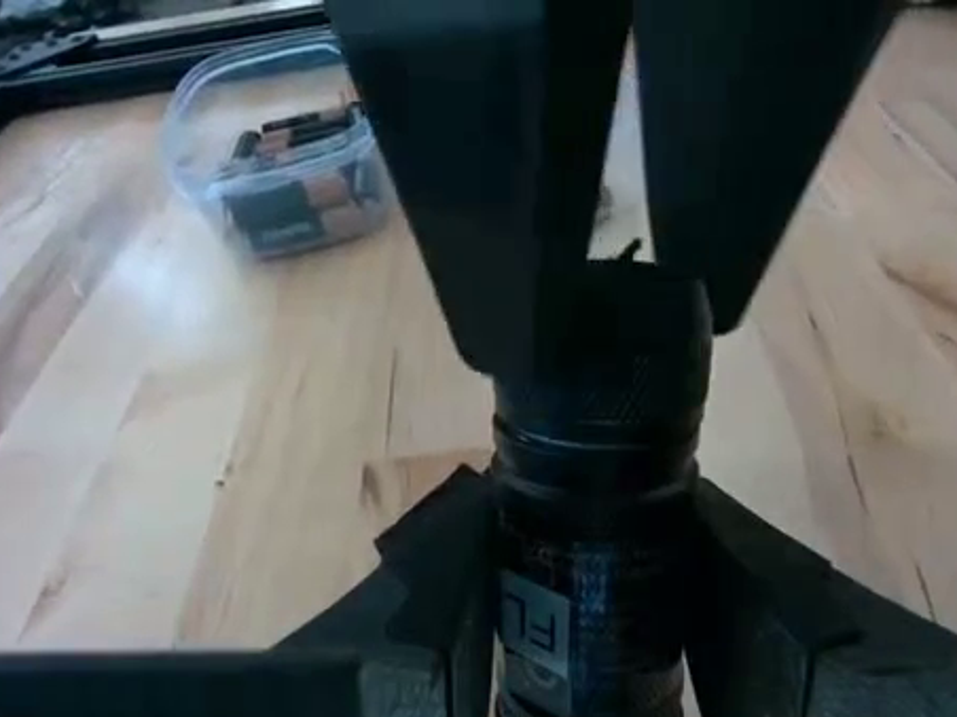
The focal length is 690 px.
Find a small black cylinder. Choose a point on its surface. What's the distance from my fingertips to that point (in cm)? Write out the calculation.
Where the fingertips would meet: at (583, 505), depth: about 11.0 cm
Small black cylinder: at (602, 415), depth: about 8.2 cm
Ahead = object depth - fingertip depth = 8.2 - 11.0 = -2.8 cm
Right of the fingertips: about 0.0 cm
Down from the fingertips: about -1.6 cm
Straight-line distance = sqrt(ahead^2 + right^2 + down^2) = sqrt((-2.8)^2 + 0.0^2 + (-1.6)^2) = 3.2 cm
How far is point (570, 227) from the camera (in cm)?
6.8
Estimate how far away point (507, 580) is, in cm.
8.3
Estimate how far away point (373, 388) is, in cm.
23.9
